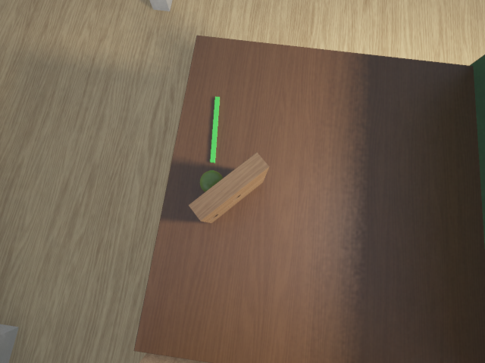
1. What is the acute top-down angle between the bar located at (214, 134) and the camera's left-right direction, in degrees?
87
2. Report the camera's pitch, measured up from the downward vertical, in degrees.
11
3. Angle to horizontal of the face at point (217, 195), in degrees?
0
